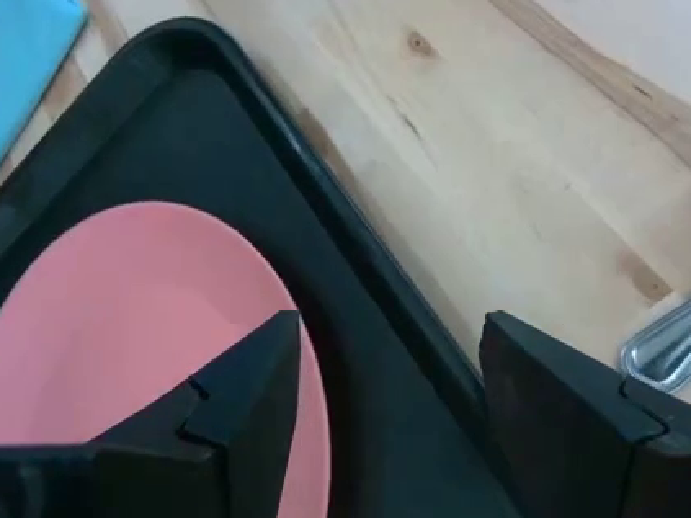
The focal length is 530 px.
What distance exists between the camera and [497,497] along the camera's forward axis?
19.8 cm

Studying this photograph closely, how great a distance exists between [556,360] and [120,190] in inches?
11.97

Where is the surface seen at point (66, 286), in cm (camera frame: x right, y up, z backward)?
(-16.3, -1.6, -31.3)

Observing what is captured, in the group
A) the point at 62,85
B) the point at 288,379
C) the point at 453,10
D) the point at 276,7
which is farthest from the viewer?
the point at 62,85

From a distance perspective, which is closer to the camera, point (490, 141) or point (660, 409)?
point (660, 409)

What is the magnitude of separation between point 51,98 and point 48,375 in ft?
0.650

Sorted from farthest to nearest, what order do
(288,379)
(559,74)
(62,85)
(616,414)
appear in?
(62,85)
(559,74)
(288,379)
(616,414)

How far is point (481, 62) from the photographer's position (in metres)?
0.236

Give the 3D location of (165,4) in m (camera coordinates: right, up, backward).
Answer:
(-0.117, 0.166, -0.345)

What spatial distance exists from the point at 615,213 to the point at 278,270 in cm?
15.0

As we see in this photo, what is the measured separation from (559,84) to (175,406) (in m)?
0.209

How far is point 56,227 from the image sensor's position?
13.71 inches

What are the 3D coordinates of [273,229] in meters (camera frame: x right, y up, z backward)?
(-0.036, 0.015, -0.268)

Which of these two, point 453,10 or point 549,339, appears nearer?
point 549,339

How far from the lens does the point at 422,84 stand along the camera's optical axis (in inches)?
9.76

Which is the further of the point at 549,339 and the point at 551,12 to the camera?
the point at 551,12

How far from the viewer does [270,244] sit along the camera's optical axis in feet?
0.876

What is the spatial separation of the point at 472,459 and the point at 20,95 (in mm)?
392

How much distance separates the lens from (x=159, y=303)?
28.8 cm

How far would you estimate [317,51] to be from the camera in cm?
27.9

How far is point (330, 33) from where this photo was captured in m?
0.278

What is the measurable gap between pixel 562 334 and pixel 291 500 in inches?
5.04

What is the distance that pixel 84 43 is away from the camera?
0.377 meters
